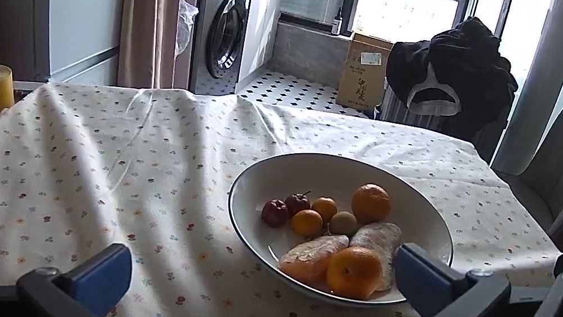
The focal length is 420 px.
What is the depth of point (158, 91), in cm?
61.3
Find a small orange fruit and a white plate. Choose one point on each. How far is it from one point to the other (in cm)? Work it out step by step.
Small orange fruit: at (355, 269), depth: about 29.7 cm
White plate: at (333, 177), depth: about 43.6 cm
Gap across the image: about 5.9 cm
Depth gap = 43.6 - 29.7 = 13.9 cm
Distance = sqrt(gap across the image^2 + depth gap^2) = sqrt(5.9^2 + 13.9^2) = 15.1 cm
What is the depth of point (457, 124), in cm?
126.0
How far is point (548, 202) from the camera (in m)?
1.11
